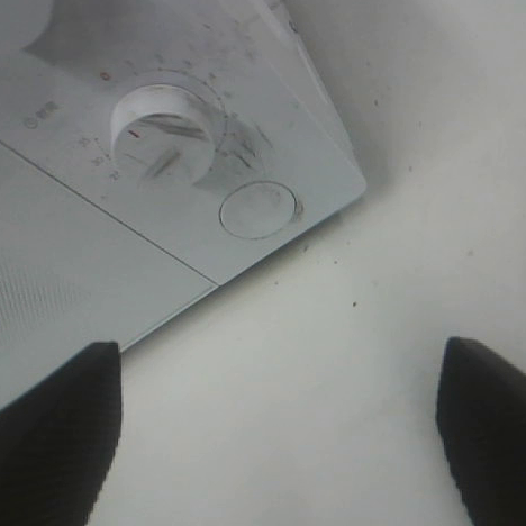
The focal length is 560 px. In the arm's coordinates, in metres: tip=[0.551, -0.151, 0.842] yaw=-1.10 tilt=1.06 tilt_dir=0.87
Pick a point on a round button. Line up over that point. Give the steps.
Round button: pixel (259, 210)
Where the gripper would land: (452, 464)
Offset right in the picture ≈ -0.056 m
Offset up in the picture ≈ 0.108 m
Picture right, in the arm's axes = (cos(yaw), sin(yaw)) = (cos(-1.10), sin(-1.10)) = (0.454, -0.891)
Picture up, in the arm's axes = (-sin(yaw), cos(yaw)) = (0.891, 0.454)
Move = offset right · picture right + offset up · picture up = -0.056 · (0.454, -0.891) + 0.108 · (0.891, 0.454) = (0.071, 0.099) m
Target = tip + move = (0.551, -0.151) + (0.071, 0.099) = (0.622, -0.052) m
Distance to move = √(0.071² + 0.099²) = 0.122 m
Already lined up (within 0.02 m)? 0.122 ≥ 0.02, so no
